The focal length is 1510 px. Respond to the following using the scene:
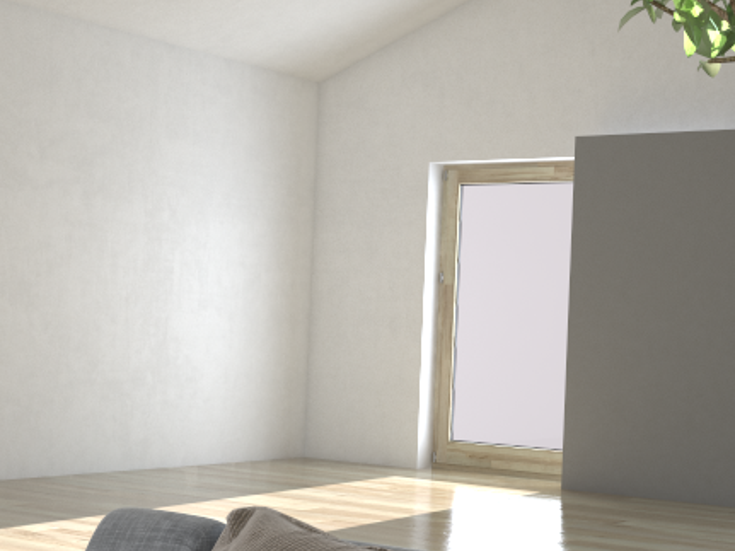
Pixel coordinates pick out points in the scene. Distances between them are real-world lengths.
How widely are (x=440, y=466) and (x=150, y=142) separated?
3.08 meters

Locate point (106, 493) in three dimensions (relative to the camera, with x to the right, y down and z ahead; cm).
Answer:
(-143, 120, 825)

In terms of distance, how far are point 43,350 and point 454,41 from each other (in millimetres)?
3655

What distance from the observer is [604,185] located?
9.55 metres

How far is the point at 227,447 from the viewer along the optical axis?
1040cm

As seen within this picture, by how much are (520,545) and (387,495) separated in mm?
1932

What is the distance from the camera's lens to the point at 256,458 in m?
10.7

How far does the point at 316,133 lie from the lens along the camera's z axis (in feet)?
36.8

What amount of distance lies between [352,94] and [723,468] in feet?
12.8

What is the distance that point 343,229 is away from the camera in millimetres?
11049

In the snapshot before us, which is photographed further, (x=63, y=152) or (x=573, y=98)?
(x=573, y=98)

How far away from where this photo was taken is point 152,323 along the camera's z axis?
9.76 m

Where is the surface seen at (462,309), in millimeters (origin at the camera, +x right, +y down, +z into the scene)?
(671, 243, 10687)

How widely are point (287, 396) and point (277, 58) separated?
95.1 inches

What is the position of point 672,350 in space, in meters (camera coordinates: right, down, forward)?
(1.85, 0.46, 9.23)

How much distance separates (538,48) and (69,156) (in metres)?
3.24

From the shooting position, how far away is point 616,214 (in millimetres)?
9492

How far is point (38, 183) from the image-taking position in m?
8.93

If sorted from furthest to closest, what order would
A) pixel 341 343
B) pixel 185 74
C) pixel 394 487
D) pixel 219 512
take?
pixel 341 343 → pixel 185 74 → pixel 394 487 → pixel 219 512

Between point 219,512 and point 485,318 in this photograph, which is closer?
point 219,512

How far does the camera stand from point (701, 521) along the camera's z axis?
8.19 m

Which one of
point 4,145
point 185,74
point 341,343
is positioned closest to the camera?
point 4,145

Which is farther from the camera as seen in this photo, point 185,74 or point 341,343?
point 341,343
